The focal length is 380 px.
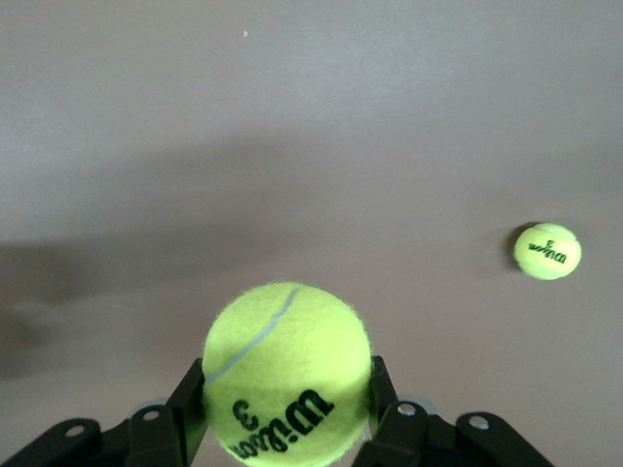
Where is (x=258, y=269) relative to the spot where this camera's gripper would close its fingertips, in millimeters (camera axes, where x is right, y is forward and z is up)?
(-60, 318, 15)

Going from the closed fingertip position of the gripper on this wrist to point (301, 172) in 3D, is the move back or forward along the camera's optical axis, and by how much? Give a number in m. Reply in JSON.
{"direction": "forward", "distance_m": 0.282}

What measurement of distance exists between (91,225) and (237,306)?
1.328 feet

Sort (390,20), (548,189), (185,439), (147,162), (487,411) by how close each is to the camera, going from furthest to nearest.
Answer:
(487,411) → (548,189) → (147,162) → (390,20) → (185,439)

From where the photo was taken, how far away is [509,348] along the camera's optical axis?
0.540 metres

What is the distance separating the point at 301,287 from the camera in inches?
5.45

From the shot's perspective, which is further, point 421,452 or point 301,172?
point 301,172

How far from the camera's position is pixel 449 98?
0.426 meters

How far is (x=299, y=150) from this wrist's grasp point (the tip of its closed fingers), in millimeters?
316

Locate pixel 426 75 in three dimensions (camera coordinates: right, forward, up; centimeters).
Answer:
(12.6, 41.7, 17.8)

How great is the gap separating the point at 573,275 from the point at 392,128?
0.325 meters

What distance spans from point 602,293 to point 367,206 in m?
0.359

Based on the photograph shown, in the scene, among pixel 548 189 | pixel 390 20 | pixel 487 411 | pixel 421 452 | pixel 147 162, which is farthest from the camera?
pixel 487 411

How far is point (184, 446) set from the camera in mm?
118

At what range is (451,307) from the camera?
0.514 meters

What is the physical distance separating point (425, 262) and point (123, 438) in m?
0.431

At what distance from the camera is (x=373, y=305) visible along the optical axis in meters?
0.506

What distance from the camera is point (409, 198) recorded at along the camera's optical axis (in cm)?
46.2

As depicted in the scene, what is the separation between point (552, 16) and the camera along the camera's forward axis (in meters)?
0.404

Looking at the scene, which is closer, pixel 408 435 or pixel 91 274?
pixel 408 435

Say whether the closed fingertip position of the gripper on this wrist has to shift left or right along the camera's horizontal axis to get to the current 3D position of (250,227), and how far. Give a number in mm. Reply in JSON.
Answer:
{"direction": "left", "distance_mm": 67}

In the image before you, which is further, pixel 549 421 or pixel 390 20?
pixel 549 421

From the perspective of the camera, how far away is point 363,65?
1.350 ft

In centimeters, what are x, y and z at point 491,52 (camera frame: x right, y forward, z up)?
(19.6, 41.3, 20.3)

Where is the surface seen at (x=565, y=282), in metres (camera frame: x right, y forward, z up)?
(0.343, 0.510, -0.065)

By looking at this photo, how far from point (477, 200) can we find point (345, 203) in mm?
166

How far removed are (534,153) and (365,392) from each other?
0.437m
